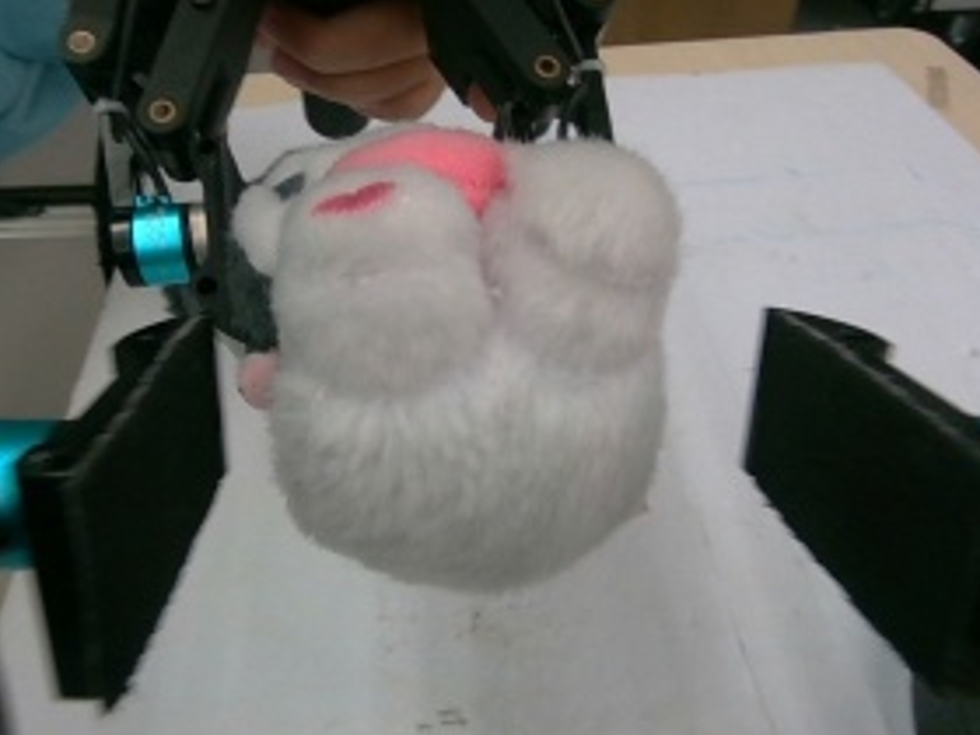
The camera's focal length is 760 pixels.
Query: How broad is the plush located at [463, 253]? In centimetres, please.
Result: approx. 4.0 centimetres
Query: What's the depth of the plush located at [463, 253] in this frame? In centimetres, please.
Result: approx. 7.4 centimetres
